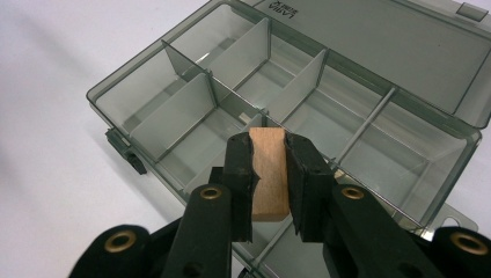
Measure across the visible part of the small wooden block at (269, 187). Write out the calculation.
Real size: about 3.4 cm
Opposite edges: (267, 128), (271, 222)
Size in the image = sqrt((271 - 267)^2 + (222 - 128)^2) = 94 px
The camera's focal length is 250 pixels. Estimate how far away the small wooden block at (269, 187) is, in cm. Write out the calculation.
Depth = focal length * real size / size in the image = 250 * 3.4 / 94 = 9.0 cm
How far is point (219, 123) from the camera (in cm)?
19.0
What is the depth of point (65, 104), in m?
0.211
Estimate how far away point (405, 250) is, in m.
0.050
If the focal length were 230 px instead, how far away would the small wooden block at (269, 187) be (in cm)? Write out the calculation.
Depth = focal length * real size / size in the image = 230 * 3.4 / 94 = 8.3 cm
